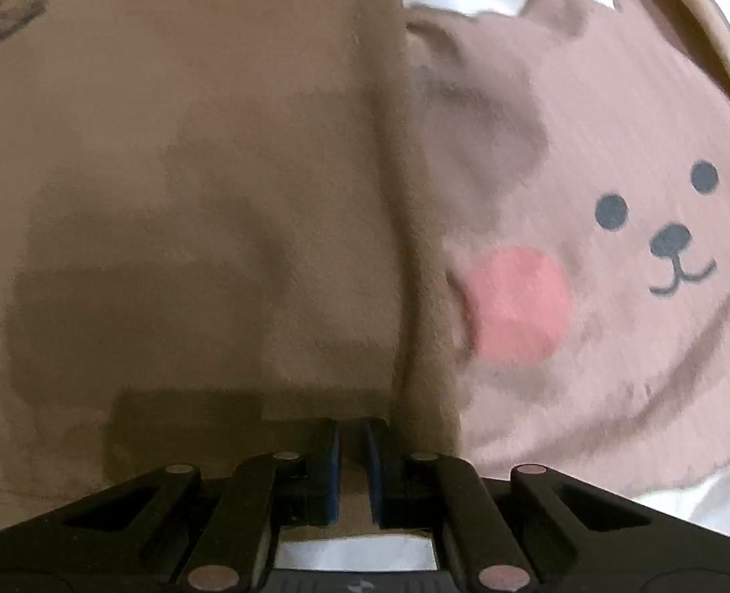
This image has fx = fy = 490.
How distant is pixel (481,312) from pixel (246,365)?
[A] 7.2 centimeters
[B] 10.3 centimeters
A
how far pixel (726,235) from pixel (378,310)
[A] 28.4 centimeters
[B] 13.0 centimeters
B
depth from camera for pixel (433,81)
[A] 8.4 centimeters
[B] 15.0 centimeters
B
distance from camera to pixel (454,347)?
[A] 27.2 centimeters
[B] 93.0 centimeters
[C] 14.7 centimeters
[D] 50.3 centimeters
C
Camera distance of pixel (481,312)?
[A] 2.9 centimeters
[B] 14.8 centimeters
[C] 8.6 centimeters
[D] 5.0 centimeters
B
is the camera less than 10 centimeters away from pixel (246,365)
[A] Yes
[B] No
B
